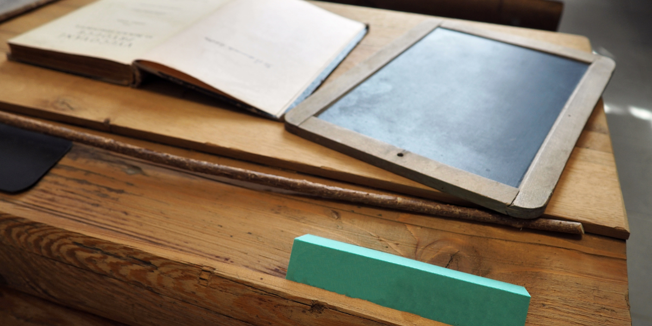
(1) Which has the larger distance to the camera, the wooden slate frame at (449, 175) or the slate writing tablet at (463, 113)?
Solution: the slate writing tablet
